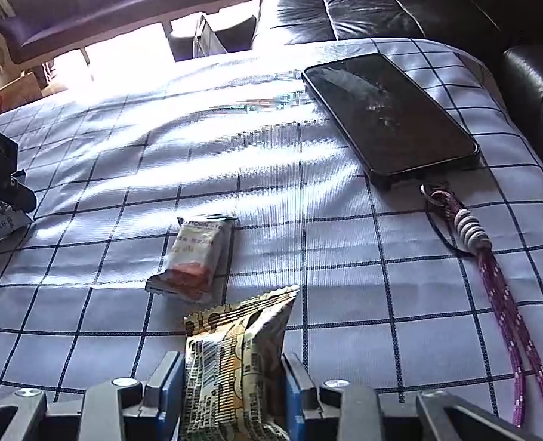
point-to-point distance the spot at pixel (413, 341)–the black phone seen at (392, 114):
0.172 m
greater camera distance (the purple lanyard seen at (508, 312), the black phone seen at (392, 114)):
The black phone
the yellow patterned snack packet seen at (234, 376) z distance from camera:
0.118 m
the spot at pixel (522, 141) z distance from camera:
0.277 m
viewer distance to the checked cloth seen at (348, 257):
0.228 m
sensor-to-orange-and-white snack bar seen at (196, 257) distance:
0.227 m
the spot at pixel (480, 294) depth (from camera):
0.197 m
